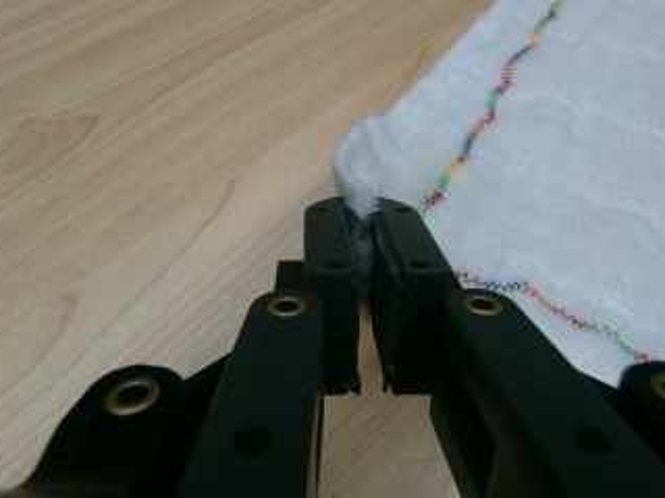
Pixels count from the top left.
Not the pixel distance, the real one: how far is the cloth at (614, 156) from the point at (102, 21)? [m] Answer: 0.228
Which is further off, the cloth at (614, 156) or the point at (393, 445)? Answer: cloth at (614, 156)
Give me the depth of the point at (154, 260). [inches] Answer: 5.7
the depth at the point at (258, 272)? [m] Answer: 0.146
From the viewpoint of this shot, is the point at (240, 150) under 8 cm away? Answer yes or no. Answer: No.
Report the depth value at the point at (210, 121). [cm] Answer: 17.7
